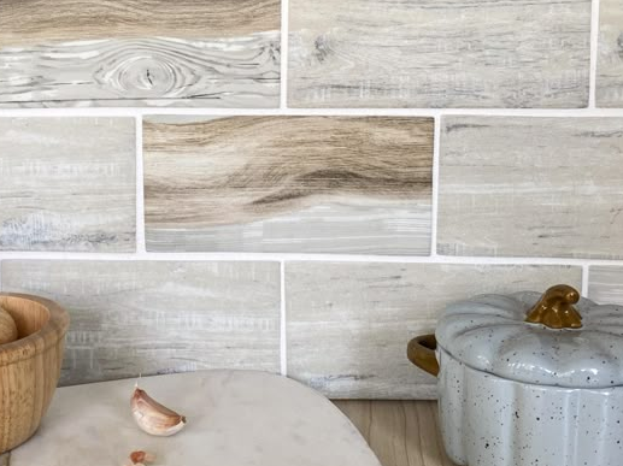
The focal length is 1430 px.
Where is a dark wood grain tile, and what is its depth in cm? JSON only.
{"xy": [288, 184], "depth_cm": 78.6}
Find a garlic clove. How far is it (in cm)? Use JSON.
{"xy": [154, 416], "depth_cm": 72.4}
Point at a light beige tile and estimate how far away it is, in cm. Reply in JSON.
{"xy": [439, 35], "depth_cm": 76.7}
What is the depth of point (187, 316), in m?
0.80
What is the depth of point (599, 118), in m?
0.77
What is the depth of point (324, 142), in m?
0.78
